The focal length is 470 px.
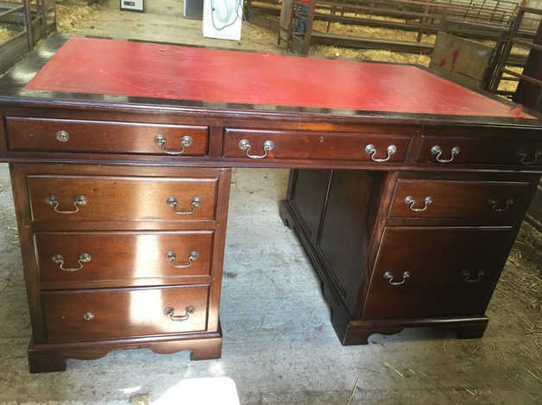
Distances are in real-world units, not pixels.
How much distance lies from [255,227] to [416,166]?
1507mm

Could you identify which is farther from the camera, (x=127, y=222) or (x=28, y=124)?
(x=127, y=222)

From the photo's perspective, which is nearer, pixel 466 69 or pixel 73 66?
pixel 73 66

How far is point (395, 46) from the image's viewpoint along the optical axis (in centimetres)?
841

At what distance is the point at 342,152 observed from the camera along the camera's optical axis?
1705 mm

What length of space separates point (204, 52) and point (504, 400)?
2.09m

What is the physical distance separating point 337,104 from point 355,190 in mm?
527

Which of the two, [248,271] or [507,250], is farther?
[248,271]

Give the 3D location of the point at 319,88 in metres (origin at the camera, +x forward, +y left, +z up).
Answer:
(1.92, -0.20, 0.47)

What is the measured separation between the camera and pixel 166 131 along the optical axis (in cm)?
151

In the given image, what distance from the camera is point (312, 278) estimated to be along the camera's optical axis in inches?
105

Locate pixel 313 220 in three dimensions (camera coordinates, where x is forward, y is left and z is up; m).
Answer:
(2.70, -0.25, -0.10)

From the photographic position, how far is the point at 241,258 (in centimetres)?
277

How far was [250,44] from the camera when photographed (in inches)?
330

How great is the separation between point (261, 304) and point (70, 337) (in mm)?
941

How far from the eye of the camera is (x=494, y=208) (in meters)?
1.98

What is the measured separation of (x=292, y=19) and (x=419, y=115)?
6.30m

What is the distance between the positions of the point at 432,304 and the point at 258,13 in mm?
9683

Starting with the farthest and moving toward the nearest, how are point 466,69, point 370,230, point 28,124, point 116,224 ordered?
point 466,69
point 370,230
point 116,224
point 28,124

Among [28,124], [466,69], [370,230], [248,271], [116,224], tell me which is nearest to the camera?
[28,124]

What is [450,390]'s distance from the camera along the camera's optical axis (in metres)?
2.01

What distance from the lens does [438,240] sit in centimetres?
201

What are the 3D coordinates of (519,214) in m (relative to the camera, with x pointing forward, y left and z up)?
(2.04, -1.09, -0.05)
